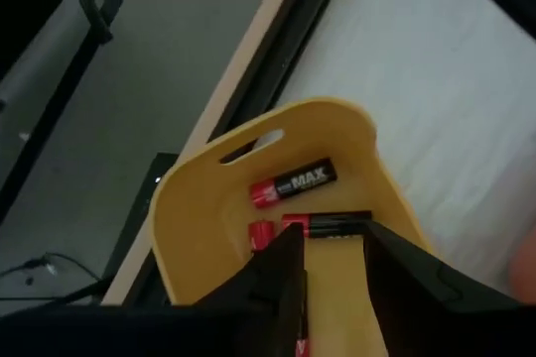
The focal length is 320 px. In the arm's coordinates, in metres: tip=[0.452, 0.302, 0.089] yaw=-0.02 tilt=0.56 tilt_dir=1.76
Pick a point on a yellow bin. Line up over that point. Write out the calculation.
Yellow bin: pixel (196, 199)
Where the gripper would land: (337, 240)
Offset right in the picture ≈ -0.068 m
Offset up in the picture ≈ 0.020 m
Picture right, in the arm's axes = (cos(yaw), sin(yaw)) = (cos(-0.02), sin(-0.02)) = (1.000, -0.020)
Picture up, in the arm's axes = (-sin(yaw), cos(yaw)) = (0.020, 1.000)
Move = offset right × picture right + offset up × picture up = -0.068 × (1.000, -0.020) + 0.020 × (0.020, 1.000) = (-0.068, 0.021) m
Goal = tip + move = (0.452, 0.302) + (-0.068, 0.021) = (0.384, 0.323) m
Distance to move = √((-0.068)² + 0.021²) = 0.071 m
Lined up before moving (within 0.02 m)? 0.071 ≥ 0.02, so no
